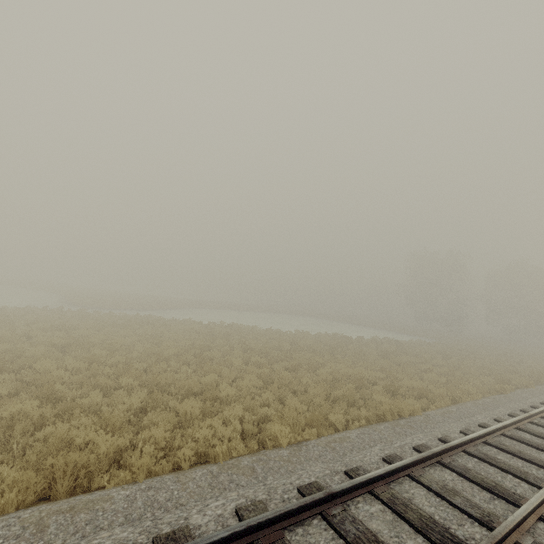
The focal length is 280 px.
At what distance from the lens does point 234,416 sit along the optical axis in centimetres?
750

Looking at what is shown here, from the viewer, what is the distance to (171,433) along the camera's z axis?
626 centimetres

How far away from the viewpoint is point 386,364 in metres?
15.7

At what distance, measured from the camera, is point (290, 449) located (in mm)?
5896

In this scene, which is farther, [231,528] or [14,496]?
[14,496]

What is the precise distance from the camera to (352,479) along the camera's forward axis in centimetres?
486

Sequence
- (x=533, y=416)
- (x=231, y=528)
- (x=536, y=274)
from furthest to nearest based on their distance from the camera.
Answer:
(x=536, y=274) > (x=533, y=416) > (x=231, y=528)

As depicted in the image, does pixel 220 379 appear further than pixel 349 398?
Yes

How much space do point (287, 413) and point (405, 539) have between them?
3.81 meters

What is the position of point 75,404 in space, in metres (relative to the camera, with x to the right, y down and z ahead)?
(-4.87, 3.30, 6.94)

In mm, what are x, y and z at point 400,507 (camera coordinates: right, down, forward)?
(1970, 3605, 4266)

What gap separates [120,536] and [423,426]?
763 centimetres

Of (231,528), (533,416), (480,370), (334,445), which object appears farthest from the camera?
(480,370)

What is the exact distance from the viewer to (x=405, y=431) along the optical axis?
24.2 feet

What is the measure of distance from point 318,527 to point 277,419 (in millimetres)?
4042

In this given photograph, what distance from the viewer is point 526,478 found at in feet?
17.8

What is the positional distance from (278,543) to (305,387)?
766cm

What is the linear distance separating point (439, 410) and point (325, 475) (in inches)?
261

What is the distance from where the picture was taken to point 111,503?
13.1ft

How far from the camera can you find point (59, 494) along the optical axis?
14.2 ft

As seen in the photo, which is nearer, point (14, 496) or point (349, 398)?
point (14, 496)

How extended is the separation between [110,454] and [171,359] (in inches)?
284
